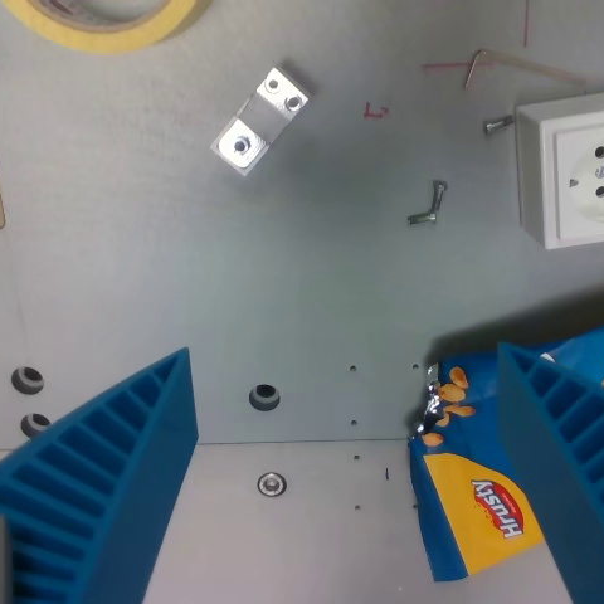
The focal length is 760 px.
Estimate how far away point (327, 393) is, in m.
0.437
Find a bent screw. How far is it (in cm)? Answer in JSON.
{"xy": [438, 198], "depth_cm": 39.2}
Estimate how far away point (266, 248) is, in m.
0.404
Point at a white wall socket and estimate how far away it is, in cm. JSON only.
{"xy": [599, 171], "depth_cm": 36.1}
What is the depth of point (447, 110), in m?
0.378
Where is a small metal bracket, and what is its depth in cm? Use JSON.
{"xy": [259, 121], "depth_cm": 35.7}
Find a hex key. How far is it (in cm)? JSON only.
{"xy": [521, 62], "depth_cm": 37.0}
